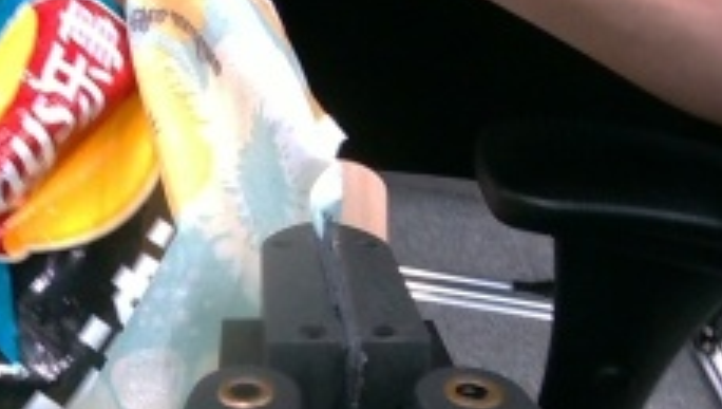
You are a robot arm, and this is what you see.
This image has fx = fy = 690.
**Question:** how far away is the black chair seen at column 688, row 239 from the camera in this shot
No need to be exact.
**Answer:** Roughly 0.35 m.

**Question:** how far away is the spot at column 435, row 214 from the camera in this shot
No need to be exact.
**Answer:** Roughly 1.60 m.

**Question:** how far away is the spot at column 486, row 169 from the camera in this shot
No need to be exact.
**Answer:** Roughly 0.36 m.

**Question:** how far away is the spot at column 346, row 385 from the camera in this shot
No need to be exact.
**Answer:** Roughly 0.08 m.

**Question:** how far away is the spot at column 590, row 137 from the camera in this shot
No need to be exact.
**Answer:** Roughly 0.38 m.

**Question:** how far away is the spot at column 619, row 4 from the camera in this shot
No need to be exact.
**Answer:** Roughly 0.31 m.

